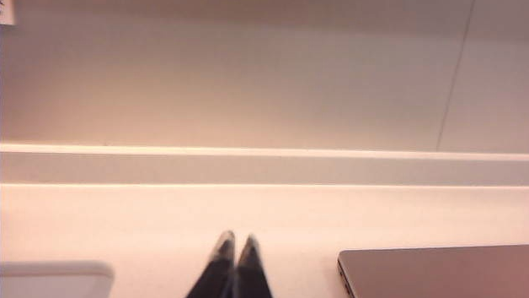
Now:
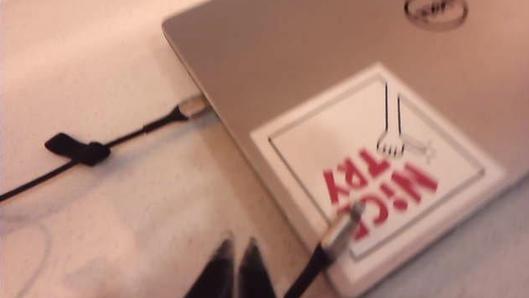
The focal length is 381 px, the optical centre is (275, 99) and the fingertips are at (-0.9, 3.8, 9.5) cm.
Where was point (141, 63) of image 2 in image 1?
[314, 275]
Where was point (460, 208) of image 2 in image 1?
out of view
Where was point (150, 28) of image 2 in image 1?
[323, 250]
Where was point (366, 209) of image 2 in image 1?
out of view
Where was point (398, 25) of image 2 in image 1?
out of view
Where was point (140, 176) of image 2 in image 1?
out of view
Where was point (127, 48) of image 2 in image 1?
[305, 259]
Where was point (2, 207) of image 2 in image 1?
out of view
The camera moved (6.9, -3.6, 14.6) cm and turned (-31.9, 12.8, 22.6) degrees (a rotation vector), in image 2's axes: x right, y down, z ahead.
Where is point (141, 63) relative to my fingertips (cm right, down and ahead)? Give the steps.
In image 1: (314, 275)
Lens distortion: small
Corrected for the turn = (314, 275) rotated by (31.9, -12.8, -22.6) degrees = (248, 46)
Parallax in x = 248 - 141 = 107 px
Pixels from centre = 248 - 275 = -27 px
Depth = (focal length · move right - pixels from centre · move ahead) / parallax = (381 · 6.9 - (-27) · 14.6) / 107 = (2628.9 - (-394.2)) / 107 = 3023.1 / 107 = 28.3 cm
Right of the camera = (x - centre x) · depth / focal length = (141 - 275) · 28.3 / 381 = -10.0 cm
Down from the camera = (y - centre y) · depth / focal length = (63 - 99) · 28.3 / 381 = -2.7 cm
From the fingertips = (right, down, depth) - fingertips = (-10.0, -2.7, 28.3) - (-0.9, 3.8, 9.5) = (-9.1, -6.5, 18.8) cm
If I closed now, would that point be between the fingertips? no
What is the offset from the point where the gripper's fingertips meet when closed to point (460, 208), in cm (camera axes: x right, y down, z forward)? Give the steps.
In image 1: out of view, so can't triangulate
Depth by eye ≈ 17.2 cm
Right of the camera = (x - centre x) · depth / focal length = (460 - 275) · 17.2 / 381 = 8.4 cm
Down from the camera = (y - centre y) · depth / focal length = (208 - 99) · 17.2 / 381 = 4.9 cm
From the fingertips = (right, down, depth) - fingertips = (8.4, 4.9, 17.2) - (-0.9, 3.8, 9.5) = (9.3, 1.1, 7.7) cm
If I closed now, would that point be between the fingertips? no
